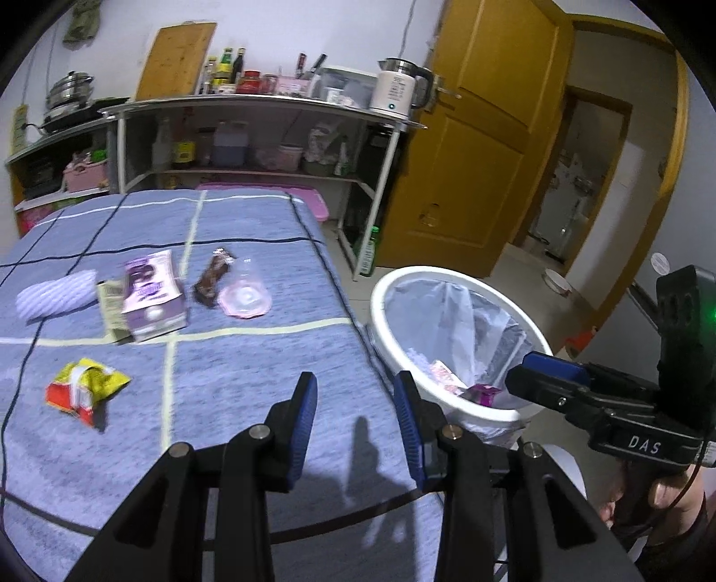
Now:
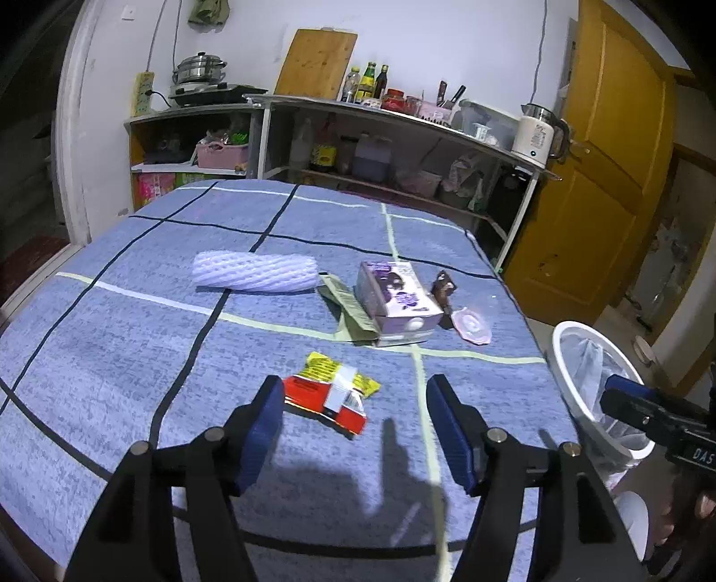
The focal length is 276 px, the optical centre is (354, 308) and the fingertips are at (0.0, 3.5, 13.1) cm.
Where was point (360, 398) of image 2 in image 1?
[89, 394]
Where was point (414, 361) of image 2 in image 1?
[167, 349]
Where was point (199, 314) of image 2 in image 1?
[25, 344]
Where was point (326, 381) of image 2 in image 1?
[66, 382]
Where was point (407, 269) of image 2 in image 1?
[164, 257]
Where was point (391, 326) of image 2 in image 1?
[133, 320]
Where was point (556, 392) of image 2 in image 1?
[358, 357]
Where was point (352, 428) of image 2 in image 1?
[92, 422]
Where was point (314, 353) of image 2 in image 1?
[82, 359]
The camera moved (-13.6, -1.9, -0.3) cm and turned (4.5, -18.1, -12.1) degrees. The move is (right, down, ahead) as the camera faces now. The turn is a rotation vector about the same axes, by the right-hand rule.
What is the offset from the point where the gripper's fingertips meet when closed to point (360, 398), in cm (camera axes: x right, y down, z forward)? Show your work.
Same point in image 1: (89, 394)
Lens distortion: too large to triangulate
Depth ≈ 14.8 cm
Right of the camera ≈ 0.3 cm
Down from the camera ≈ 5.0 cm
From the fingertips = (right, down, depth) - fingertips = (0.3, 5.0, 14.8) - (0.0, 3.5, 13.1) = (0.3, 1.5, 1.7) cm
If I closed now, would that point be between the fingertips? no
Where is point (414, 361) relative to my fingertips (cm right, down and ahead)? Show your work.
Same point in image 1: (167, 349)
Lens distortion: too large to triangulate
Depth ≈ 21.3 cm
Right of the camera = (x - centre x) * depth / focal length = (414 - 354) * 21.3 / 276 = 4.6 cm
Down from the camera = (y - centre y) * depth / focal length = (361 - 308) * 21.3 / 276 = 4.1 cm
From the fingertips = (right, down, depth) - fingertips = (4.6, 4.1, 21.3) - (0.0, 3.5, 13.1) = (4.6, 0.6, 8.2) cm
If I closed now, would that point be between the fingertips? no
